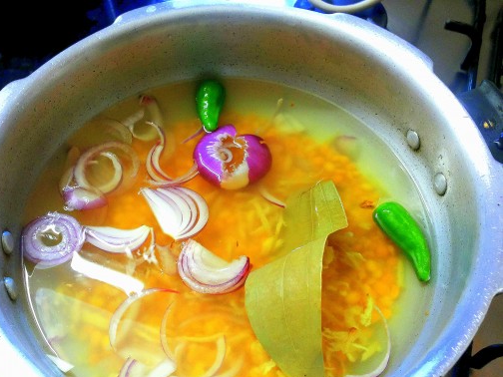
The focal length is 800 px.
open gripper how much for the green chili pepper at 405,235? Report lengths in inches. 0.6 inches
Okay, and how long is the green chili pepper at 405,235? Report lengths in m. 0.047 meters
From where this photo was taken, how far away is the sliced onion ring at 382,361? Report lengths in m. 0.396 meters
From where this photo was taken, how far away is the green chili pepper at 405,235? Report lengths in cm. 42.3 centimeters
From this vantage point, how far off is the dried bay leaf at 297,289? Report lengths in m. 0.375 meters
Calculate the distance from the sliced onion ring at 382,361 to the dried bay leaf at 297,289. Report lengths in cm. 6.2 centimeters
